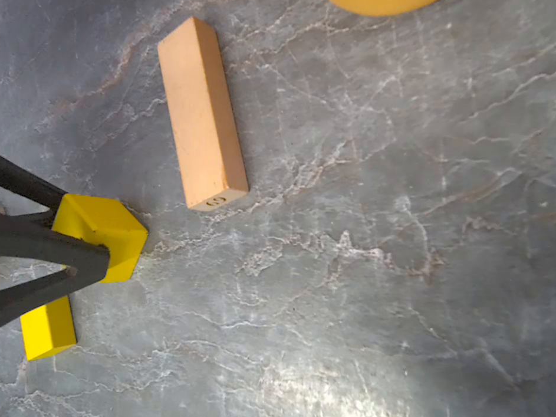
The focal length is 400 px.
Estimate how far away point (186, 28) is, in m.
0.174
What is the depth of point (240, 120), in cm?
17.5
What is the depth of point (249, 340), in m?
0.172
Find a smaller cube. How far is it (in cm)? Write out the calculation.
Position in the image: (49, 324)
Edges: (22, 334), (72, 323)
Size in pixels = √((72 - 22)² + (334 - 323)²) = 51 px
Real size ≈ 3.1 cm
Depth = focal length · real size / size in pixels = 400 · 3.1 / 51 = 24.3 cm
